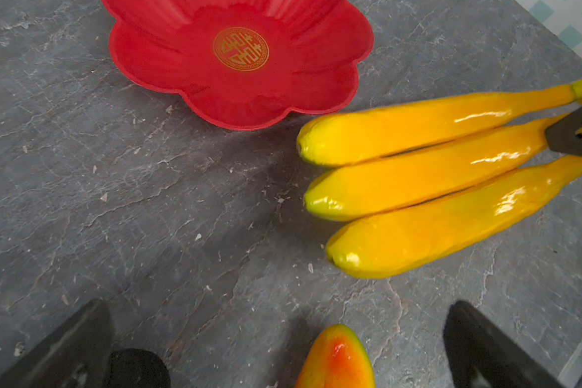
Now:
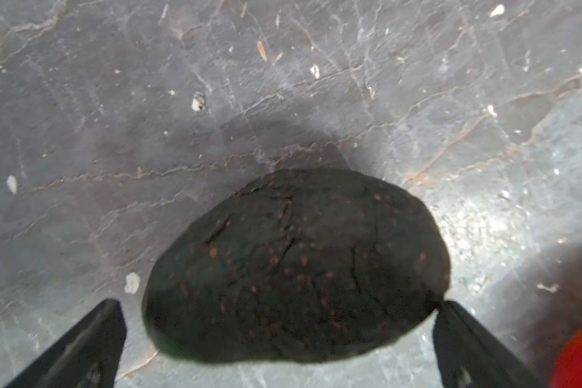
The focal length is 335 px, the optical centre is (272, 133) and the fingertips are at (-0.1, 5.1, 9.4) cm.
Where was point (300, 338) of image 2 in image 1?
out of view
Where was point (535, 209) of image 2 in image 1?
[249, 336]
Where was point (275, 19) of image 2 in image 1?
[73, 278]
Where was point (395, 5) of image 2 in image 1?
[144, 250]
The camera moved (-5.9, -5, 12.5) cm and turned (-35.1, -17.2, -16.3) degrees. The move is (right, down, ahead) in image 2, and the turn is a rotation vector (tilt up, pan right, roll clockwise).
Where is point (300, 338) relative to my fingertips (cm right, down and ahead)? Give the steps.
In image 1: out of view, so can't triangulate
Depth ≈ 8.7 cm
Right of the camera ≈ 0.7 cm
Down from the camera ≈ 5.0 cm
From the fingertips = (right, down, depth) − fingertips = (0.7, 5.0, 8.7) − (-0.1, 5.1, 9.4) = (0.8, -0.1, -0.7) cm
Between the fingers? yes
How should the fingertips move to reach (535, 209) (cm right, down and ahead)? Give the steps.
In image 1: (249, 336)
Lens distortion: small
With the camera's turn undone = (249, 336) rotated by (35.1, 17.2, 16.3) degrees = (327, 113)
Parallax in x = 327 − 535 = -208 px
Pixels from centre = 327 − 272 = 55 px
Depth = (focal length × move right − pixels from centre × move ahead) ÷ parallax = (335 × (-5.9) − 55 × 12.5) ÷ (-208) = (-1976.5 − 687.5) ÷ (-208) = -2664 ÷ (-208) = 12.8 cm
Right of the camera ≈ 10.0 cm
Down from the camera ≈ 2.7 cm
From the fingertips = (right, down, depth) − fingertips = (10.0, 2.7, 12.8) − (-0.1, 5.1, 9.4) = (10.1, -2.4, 3.4) cm
Between the fingers? no
